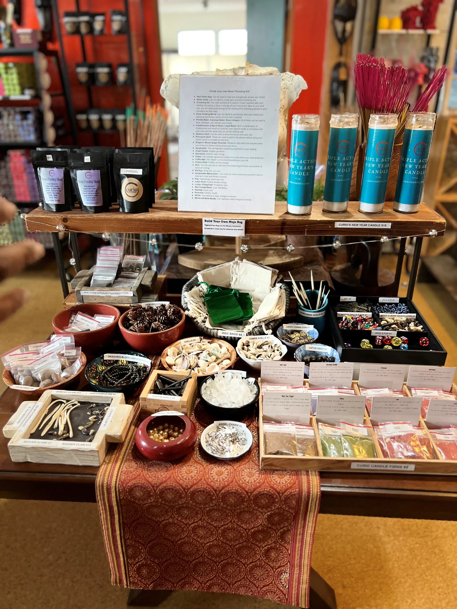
(1) What's nearer the camera in this picture, the wicker basket or the red patterned table runner?
Solution: red patterned table runner
(2) Test: the glass candle jar near (413, 161) width greater than 8.8 centimeters? Write 1 for yes and 0 for no.
Solution: 0
(3) Give an estimate of the overall length of the black divided tray near (380, 352). (in cm) Digits only.
Solution: 24.5
(4) how wide the wicker basket is in cm? Digits only.
Solution: 22.3
